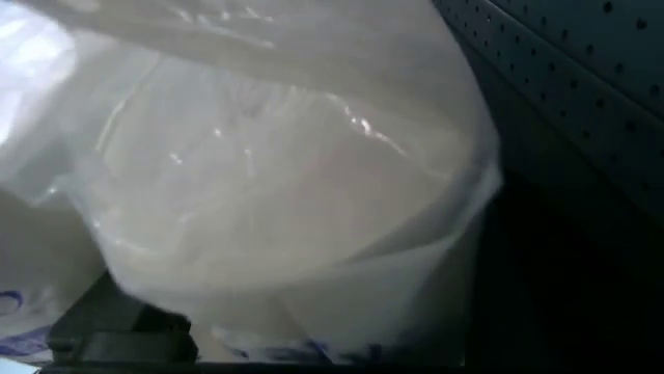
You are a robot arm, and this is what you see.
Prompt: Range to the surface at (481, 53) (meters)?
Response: 0.283

